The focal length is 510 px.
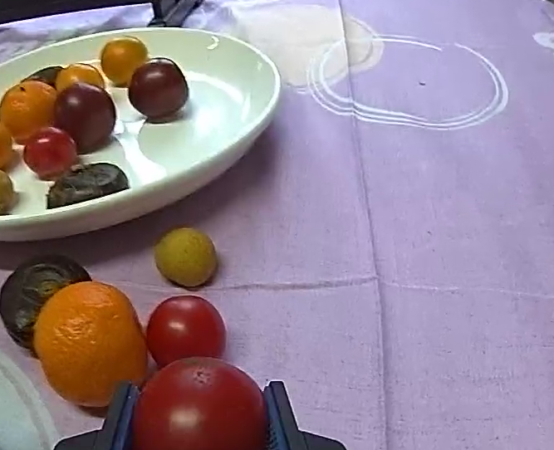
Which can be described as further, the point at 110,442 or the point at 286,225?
the point at 286,225

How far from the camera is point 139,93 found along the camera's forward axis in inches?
12.00

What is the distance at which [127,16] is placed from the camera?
0.50 m

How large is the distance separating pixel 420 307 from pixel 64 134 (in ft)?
0.68

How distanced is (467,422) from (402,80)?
254 millimetres

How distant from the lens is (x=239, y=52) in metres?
0.35

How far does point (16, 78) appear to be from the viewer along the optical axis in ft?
1.19

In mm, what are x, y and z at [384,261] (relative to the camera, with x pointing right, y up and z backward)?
(49, -16, -229)

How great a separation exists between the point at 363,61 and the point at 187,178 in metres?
0.21

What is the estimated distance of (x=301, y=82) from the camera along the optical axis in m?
0.36

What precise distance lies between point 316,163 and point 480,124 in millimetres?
117

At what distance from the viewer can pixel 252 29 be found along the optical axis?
0.43 metres

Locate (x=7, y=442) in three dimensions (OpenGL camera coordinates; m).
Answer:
(-0.100, -0.081, -0.159)

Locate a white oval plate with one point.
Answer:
[208, 134]

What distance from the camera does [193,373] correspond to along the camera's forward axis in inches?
4.08

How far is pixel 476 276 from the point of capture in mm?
219

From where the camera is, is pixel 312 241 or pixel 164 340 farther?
pixel 312 241

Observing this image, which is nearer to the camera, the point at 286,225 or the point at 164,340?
the point at 164,340
